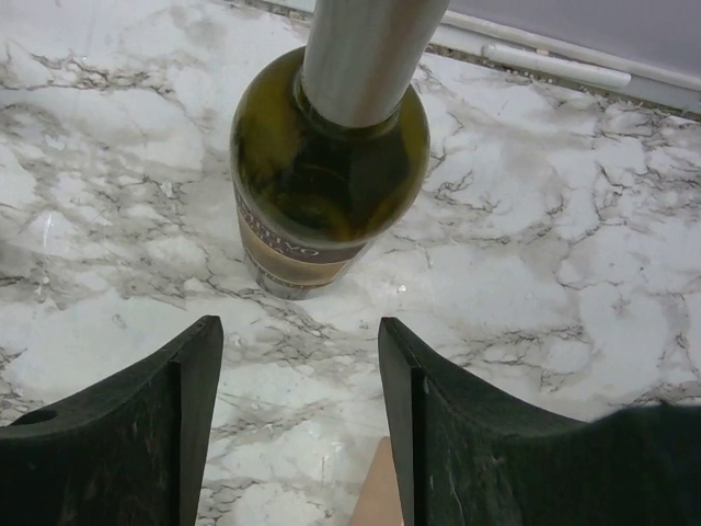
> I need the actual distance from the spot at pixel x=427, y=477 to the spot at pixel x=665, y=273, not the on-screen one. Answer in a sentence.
The spot at pixel x=427, y=477 and the spot at pixel x=665, y=273 are 39.9 centimetres apart.
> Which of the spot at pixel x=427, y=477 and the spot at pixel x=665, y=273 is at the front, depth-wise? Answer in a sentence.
Between the spot at pixel x=427, y=477 and the spot at pixel x=665, y=273, the one more in the foreground is the spot at pixel x=427, y=477.
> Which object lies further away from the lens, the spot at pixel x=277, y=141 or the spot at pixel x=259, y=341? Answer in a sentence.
Out of the spot at pixel x=277, y=141 and the spot at pixel x=259, y=341, the one further from the camera is the spot at pixel x=259, y=341.
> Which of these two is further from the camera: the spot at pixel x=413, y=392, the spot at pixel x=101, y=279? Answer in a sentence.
In terms of distance to the camera, between the spot at pixel x=413, y=392 and the spot at pixel x=101, y=279 the larger belongs to the spot at pixel x=101, y=279.
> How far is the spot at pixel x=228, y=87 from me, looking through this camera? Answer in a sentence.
Looking through the camera, the spot at pixel x=228, y=87 is about 34.8 centimetres away.
